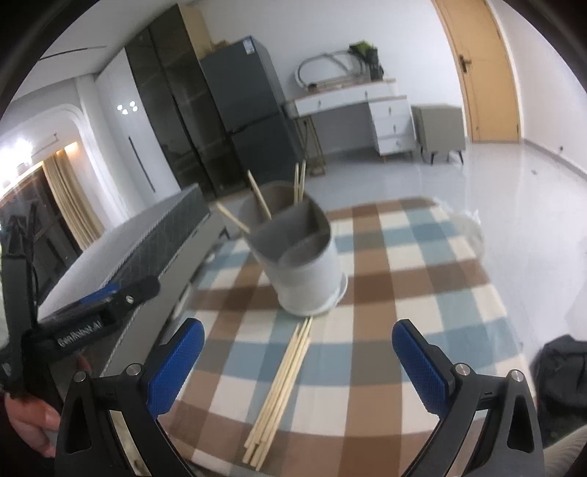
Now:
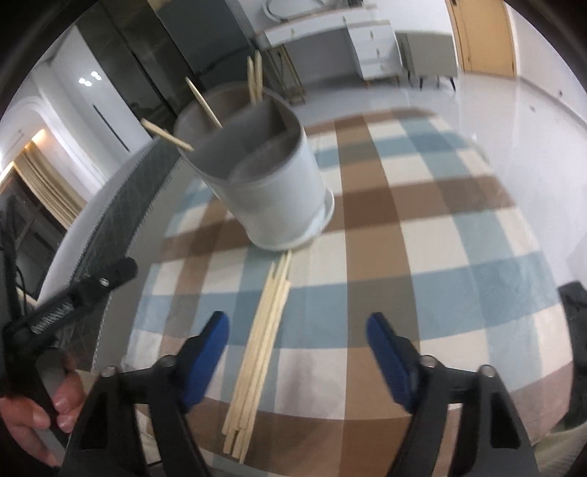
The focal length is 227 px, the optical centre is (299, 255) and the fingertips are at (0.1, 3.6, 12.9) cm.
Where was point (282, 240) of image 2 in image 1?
[307, 309]
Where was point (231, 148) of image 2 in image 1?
[278, 237]
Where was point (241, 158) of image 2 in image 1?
[286, 247]
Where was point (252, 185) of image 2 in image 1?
[292, 269]
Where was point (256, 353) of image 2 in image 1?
[280, 389]
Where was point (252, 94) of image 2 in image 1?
[296, 194]
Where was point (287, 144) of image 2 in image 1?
[319, 241]
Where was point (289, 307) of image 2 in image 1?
[308, 357]
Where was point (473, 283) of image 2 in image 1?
[445, 343]
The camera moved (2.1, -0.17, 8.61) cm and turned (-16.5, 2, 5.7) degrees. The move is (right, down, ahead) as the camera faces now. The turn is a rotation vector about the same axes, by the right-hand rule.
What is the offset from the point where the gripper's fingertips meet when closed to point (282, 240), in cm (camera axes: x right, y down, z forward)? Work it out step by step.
In image 1: (307, 309)
Lens distortion: small
With the camera's turn undone = (307, 309) rotated by (16.5, -2, -5.7) degrees = (301, 242)
Parallax in x = 301 − 282 = 19 px
Pixels from centre = 301 − 299 = 2 px
Depth = (focal length × move right − pixels from centre × move ahead) / parallax = (227 × 2.1 − 2 × 8.61) / 19 = (476.7 − 17.22) / 19 = 459.48 / 19 = 24.2 cm
Right of the camera = (x − centre x) × depth / focal length = (282 − 299) × 24.2 / 227 = -1.8 cm
Down from the camera = (y − centre y) × depth / focal length = (240 − 255) × 24.2 / 227 = -1.6 cm
Offset = (right, down, depth) − fingertips = (-1.8, -1.6, 24.2) − (0.1, 3.6, 12.9) = (-1.9, -5.2, 11.3) cm
Between the fingers? no
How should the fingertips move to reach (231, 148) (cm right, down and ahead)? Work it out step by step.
In image 1: (278, 237)
Lens distortion: too large to triangulate
Depth ≈ 20.0 cm
Right of the camera ≈ -6.7 cm
Down from the camera ≈ -10.5 cm
Offset = (right, down, depth) − fingertips = (-6.7, -10.5, 20.0) − (0.1, 3.6, 12.9) = (-6.8, -14.1, 7.1) cm
Between the fingers? no
